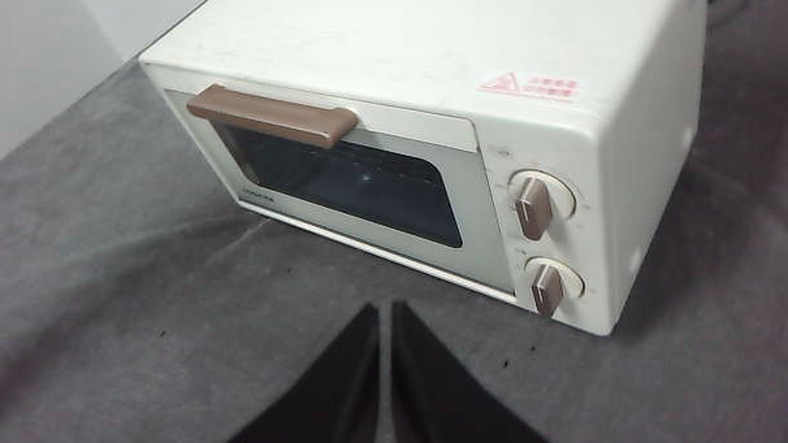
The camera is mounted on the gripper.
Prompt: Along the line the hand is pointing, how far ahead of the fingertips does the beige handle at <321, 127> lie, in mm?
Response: Roughly 227 millimeters

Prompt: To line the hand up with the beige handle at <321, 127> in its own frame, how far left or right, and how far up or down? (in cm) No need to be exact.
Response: Left 4 centimeters and down 2 centimeters

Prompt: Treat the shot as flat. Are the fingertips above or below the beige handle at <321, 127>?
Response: Below

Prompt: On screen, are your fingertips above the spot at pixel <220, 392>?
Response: Yes

